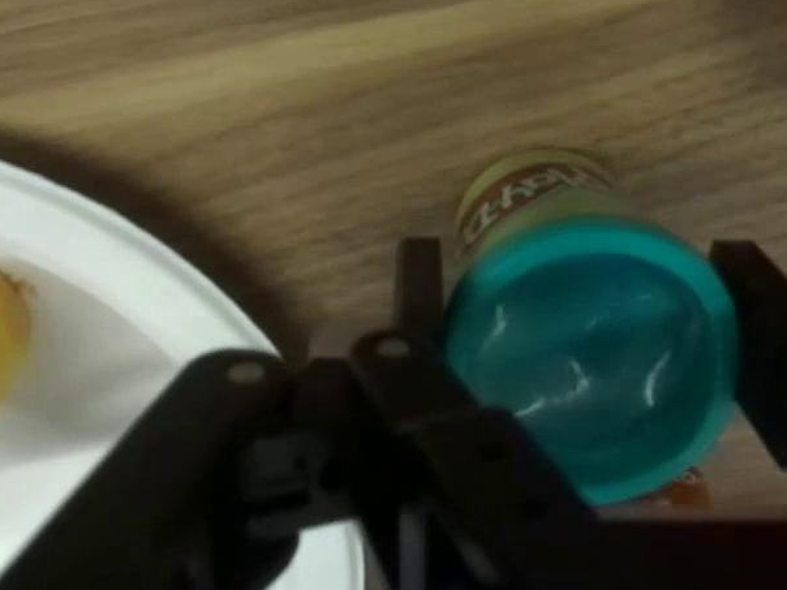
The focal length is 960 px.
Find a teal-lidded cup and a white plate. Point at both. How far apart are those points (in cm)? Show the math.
Teal-lidded cup: pixel (592, 351), depth ≈ 15.9 cm
White plate: pixel (102, 278), depth ≈ 19.3 cm
Gap in the image plane ≈ 9.3 cm
Depth gap = 19.3 - 15.9 = 3.4 cm
Total distance = sqrt(gap in the image plane^2 + depth gap^2) = sqrt(9.3^2 + 3.4^2) = 9.9 cm
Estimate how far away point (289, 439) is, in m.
0.112
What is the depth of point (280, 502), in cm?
11.4
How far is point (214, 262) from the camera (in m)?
0.211
